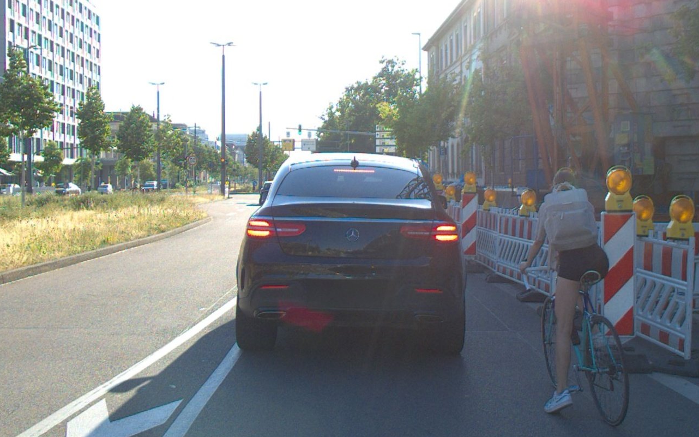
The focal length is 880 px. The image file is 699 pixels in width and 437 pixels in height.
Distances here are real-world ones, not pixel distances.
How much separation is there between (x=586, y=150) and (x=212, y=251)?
7.84 meters

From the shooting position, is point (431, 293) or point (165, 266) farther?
point (165, 266)

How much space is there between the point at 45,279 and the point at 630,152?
960cm

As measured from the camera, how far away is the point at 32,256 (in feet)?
47.0

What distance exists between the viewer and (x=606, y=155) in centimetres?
1507

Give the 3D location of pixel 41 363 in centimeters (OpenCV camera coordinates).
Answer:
(-252, 112, 734)

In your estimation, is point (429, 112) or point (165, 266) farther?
point (429, 112)

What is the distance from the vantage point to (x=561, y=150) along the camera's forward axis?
1595 cm

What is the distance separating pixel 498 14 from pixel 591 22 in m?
33.8

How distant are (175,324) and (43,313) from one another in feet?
5.45

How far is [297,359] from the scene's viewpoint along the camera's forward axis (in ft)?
23.1

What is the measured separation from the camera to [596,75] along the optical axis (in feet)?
56.3

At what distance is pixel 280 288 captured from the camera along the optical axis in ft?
23.1

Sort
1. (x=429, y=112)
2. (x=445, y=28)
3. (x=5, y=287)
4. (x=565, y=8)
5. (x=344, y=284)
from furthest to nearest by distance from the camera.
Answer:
(x=445, y=28)
(x=429, y=112)
(x=565, y=8)
(x=5, y=287)
(x=344, y=284)

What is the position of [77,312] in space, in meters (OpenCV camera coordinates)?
(-3.03, 0.99, 9.97)

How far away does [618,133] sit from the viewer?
1488 cm

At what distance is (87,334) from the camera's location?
8631mm

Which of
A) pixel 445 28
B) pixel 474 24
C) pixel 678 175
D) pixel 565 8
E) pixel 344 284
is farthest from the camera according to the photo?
pixel 445 28

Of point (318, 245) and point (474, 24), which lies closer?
point (318, 245)

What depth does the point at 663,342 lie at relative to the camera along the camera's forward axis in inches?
312

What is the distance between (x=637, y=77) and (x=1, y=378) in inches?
528

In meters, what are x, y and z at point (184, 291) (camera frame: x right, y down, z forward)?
(-2.21, 0.92, 11.87)

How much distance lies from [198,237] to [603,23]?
11.7 meters
